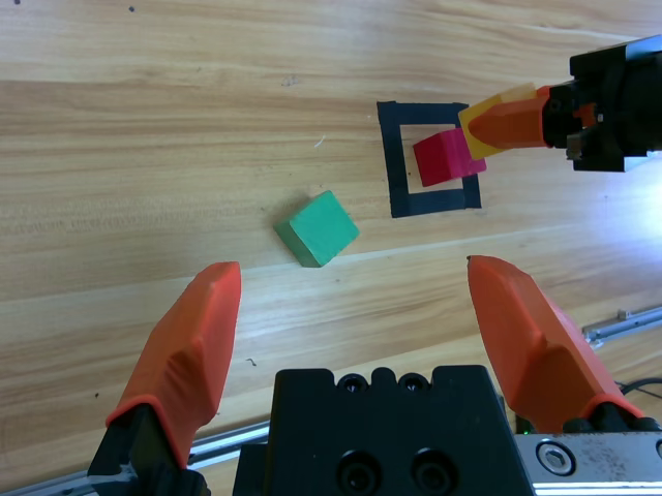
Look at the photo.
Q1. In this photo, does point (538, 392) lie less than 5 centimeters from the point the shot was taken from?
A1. no

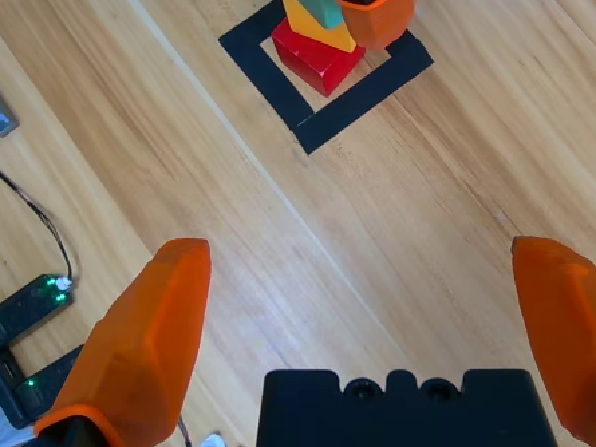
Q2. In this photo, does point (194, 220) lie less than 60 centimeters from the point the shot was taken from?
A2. yes

